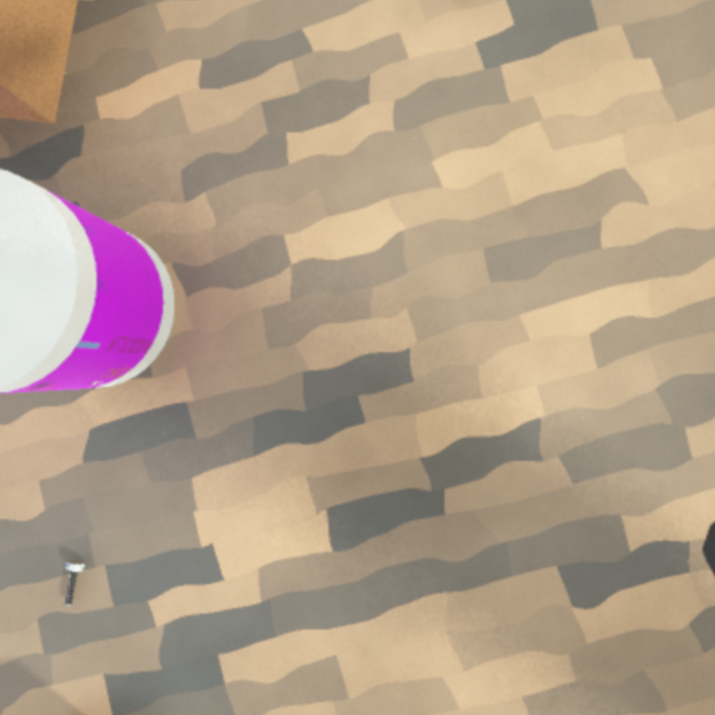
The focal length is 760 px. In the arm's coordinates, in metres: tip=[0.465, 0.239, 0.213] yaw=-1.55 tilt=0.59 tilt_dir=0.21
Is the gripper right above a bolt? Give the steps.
Bolt: at (75, 570)
Spot straight below the gripper: (362, 429)
Error right in the image ≈ -0.115 m
Error up in the image ≈ -0.056 m
Image right, in the arm's axes = (cos(yaw), sin(yaw)) = (cos(-1.55), sin(-1.55)) = (0.021, -1.000)
Image up, in the arm's axes = (-sin(yaw), cos(yaw)) = (1.000, 0.021)
Move = error right × image right + error up × image up = -0.115 × (0.021, -1.000) + (-0.056) × (1.000, 0.021) = (-0.058, 0.114) m
Goal = tip + move = (0.465, 0.239) + (-0.058, 0.114) = (0.407, 0.353) m
Length of the move = √((-0.058)² + 0.114²) = 0.128 m
Lined up (within 0.02 m)? 0.128 ≥ 0.02, so no
